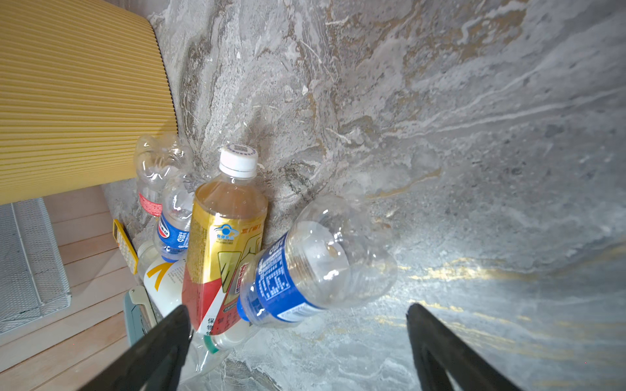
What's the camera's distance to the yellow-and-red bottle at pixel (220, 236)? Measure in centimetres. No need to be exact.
18 cm

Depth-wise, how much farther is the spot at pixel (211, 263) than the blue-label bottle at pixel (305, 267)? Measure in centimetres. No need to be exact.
5 cm

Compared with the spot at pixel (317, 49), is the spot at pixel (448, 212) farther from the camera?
nope

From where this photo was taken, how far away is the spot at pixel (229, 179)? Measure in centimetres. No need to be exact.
18 cm

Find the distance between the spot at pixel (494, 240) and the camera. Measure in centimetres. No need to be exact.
11 cm

